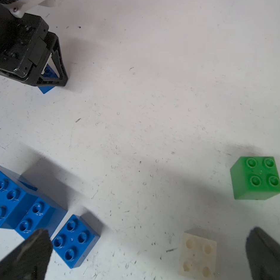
Q: How wide is the white brick at [198, 255] from the gripper's point of view?
A: 3.2 centimeters.
Q: Between the loose blue cube at [75, 239] and the white brick at [198, 255], what's the distance?
A: 11.5 centimeters.
Q: Can the hand, opened 2 centimeters, get around the loose blue cube at [75, 239]? Reply YES or NO.
A: NO.
Q: Looking at this photo, what's the depth of the white brick at [198, 255]?
A: 17.7 centimeters.
